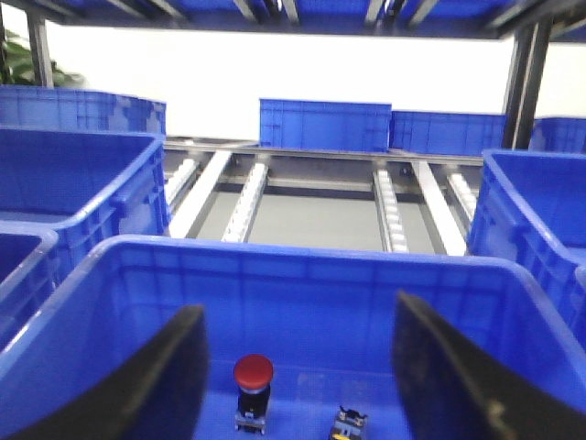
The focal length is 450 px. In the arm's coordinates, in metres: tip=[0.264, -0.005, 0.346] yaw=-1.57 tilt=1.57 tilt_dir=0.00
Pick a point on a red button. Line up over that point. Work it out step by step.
Red button: at (253, 374)
Going straight down, the gripper lands: below the image
Offset right in the image ≈ -0.036 m
Offset up in the image ≈ 0.252 m
Image right, in the arm's axes = (cos(yaw), sin(yaw)) = (cos(-1.57), sin(-1.57)) = (0.001, -1.000)
Image up, in the arm's axes = (-sin(yaw), cos(yaw)) = (1.000, 0.001)
Move = offset right × image right + offset up × image up = -0.036 × (0.001, -1.000) + 0.252 × (1.000, 0.001) = (0.252, 0.036) m
New position = tip + move = (0.264, -0.005) + (0.252, 0.036) = (0.516, 0.031) m
Distance to move = √(0.252² + 0.036²) = 0.255 m
Lined up to begin with (within 0.02 m)? 0.255 ≥ 0.02, so no
